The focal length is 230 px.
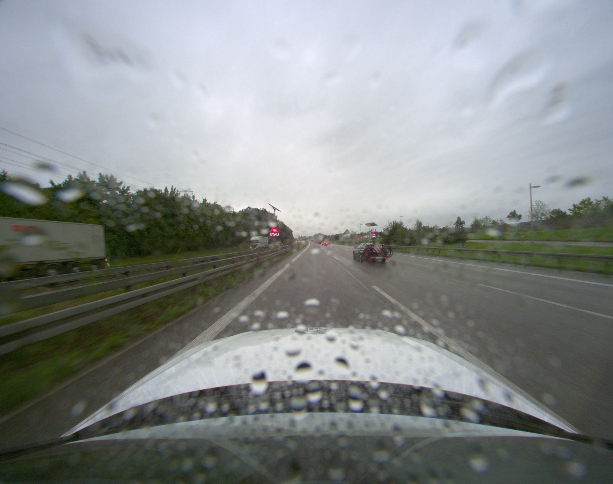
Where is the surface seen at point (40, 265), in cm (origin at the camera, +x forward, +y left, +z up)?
(1394, 1642, -146)

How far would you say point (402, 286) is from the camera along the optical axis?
7847 mm

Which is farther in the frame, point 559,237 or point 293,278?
point 559,237

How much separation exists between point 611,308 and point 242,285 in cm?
965

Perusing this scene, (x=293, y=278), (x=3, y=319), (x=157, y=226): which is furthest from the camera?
(x=157, y=226)

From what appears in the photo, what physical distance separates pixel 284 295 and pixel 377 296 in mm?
2655

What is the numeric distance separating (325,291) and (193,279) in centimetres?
378

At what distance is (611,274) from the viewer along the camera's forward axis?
32.2 ft

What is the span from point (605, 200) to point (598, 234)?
56279 millimetres

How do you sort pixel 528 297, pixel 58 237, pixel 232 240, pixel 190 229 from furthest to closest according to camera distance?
pixel 232 240
pixel 190 229
pixel 58 237
pixel 528 297

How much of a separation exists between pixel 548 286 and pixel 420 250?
2342 cm

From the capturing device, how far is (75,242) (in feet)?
51.3

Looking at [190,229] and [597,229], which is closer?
[597,229]

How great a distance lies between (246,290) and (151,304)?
124 inches

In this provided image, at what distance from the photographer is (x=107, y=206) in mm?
33732

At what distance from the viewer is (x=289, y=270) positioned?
13189 mm

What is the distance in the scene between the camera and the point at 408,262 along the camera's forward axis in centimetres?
1621

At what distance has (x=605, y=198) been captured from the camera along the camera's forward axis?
6268 centimetres

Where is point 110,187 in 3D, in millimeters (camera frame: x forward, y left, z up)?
(34708, 30360, 7952)

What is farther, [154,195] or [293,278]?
[154,195]

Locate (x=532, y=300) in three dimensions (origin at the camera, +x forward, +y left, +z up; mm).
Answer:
(5670, -5491, -1469)

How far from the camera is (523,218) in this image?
4267 cm

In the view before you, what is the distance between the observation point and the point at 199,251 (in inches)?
2161
